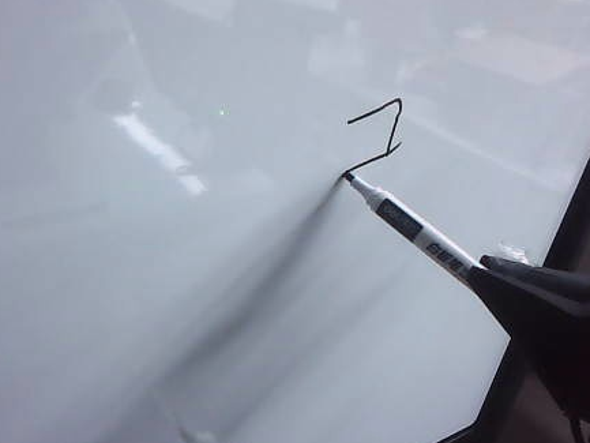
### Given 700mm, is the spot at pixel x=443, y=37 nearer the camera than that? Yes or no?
Yes.

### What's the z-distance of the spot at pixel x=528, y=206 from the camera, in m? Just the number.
0.541

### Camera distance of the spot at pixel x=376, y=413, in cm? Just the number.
56.6

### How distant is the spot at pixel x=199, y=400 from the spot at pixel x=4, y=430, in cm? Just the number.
12.3

